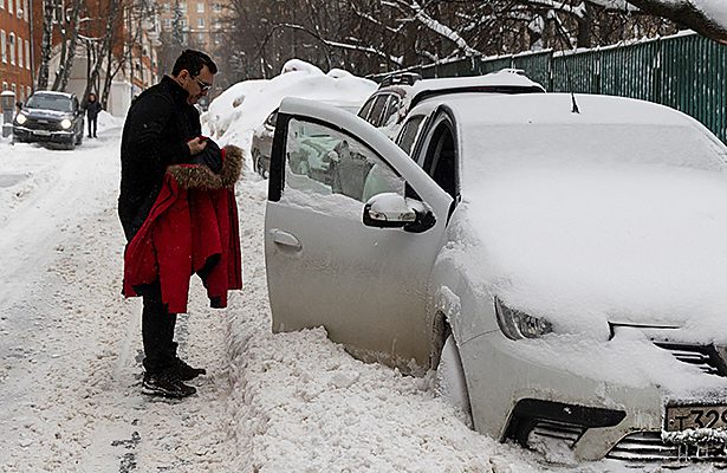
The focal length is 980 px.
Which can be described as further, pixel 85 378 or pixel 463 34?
pixel 463 34

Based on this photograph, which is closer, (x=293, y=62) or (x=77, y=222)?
(x=77, y=222)

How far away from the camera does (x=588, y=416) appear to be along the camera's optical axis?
369cm

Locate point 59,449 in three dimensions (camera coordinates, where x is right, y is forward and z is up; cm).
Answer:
(-153, 491, -107)

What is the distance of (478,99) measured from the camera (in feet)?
19.0

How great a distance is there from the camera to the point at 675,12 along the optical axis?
9.81m

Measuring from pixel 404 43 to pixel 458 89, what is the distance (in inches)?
747

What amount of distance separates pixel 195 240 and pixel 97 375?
1.19 meters

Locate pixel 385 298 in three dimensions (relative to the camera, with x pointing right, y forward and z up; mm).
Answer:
(116, 5039, -320)

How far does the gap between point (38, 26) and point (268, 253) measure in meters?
64.6

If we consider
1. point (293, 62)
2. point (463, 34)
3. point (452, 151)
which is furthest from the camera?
point (293, 62)

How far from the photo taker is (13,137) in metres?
30.3

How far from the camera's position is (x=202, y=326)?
298 inches

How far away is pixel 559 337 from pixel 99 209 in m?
11.6

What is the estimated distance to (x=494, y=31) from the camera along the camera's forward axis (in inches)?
844

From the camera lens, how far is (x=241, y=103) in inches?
1256

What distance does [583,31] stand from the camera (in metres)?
18.7

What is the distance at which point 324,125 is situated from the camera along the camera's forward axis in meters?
5.62

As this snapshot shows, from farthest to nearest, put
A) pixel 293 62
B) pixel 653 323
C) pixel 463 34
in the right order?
pixel 293 62 → pixel 463 34 → pixel 653 323

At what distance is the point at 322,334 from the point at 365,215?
91 centimetres

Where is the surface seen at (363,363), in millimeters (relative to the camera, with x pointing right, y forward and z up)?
(0, 5145, -669)

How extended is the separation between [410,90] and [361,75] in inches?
1106
